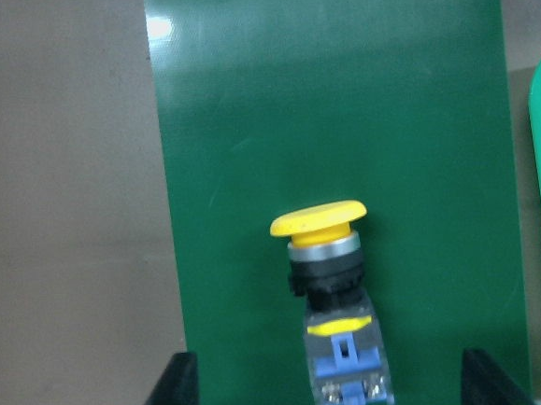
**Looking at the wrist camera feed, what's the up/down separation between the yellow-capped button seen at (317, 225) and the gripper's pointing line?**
Should be 2.0 in up.

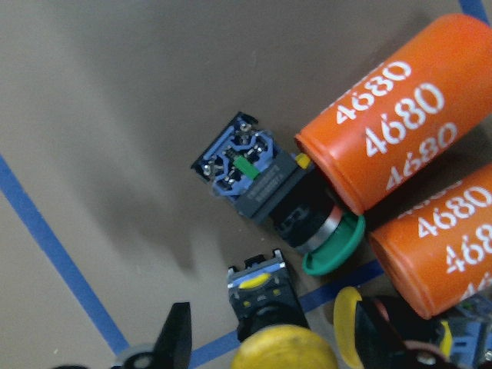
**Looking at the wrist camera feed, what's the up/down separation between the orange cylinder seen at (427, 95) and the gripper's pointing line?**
Should be 3.7 in up.

